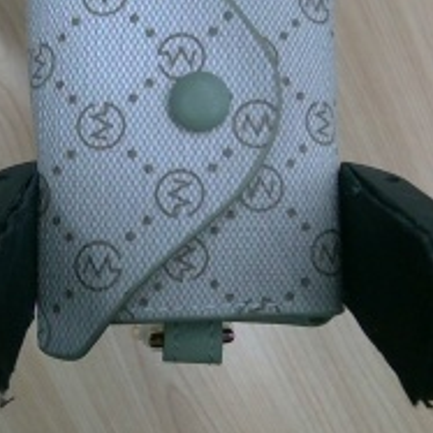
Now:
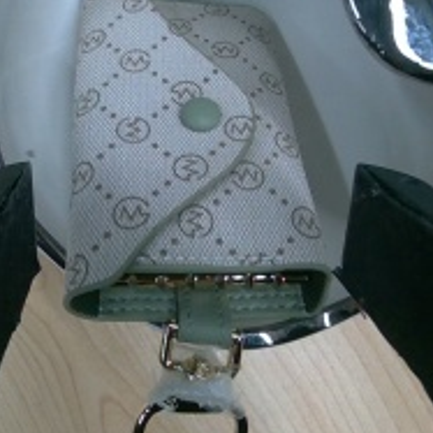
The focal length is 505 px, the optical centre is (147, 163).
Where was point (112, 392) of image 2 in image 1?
hidden
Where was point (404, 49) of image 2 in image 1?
out of view
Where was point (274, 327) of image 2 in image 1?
moved
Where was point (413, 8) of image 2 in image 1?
out of view
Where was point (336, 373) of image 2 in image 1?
hidden
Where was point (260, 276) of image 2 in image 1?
moved
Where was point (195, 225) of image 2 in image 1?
moved
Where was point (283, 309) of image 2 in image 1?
moved
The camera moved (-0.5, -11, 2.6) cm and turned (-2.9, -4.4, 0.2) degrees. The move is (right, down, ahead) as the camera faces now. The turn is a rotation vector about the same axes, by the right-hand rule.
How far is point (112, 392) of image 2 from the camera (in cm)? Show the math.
Same point in image 1: hidden, so can't triangulate
Estimated depth ≈ 20.9 cm
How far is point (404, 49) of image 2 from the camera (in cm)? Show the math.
Same point in image 1: out of view, so can't triangulate
Estimated depth ≈ 9.5 cm
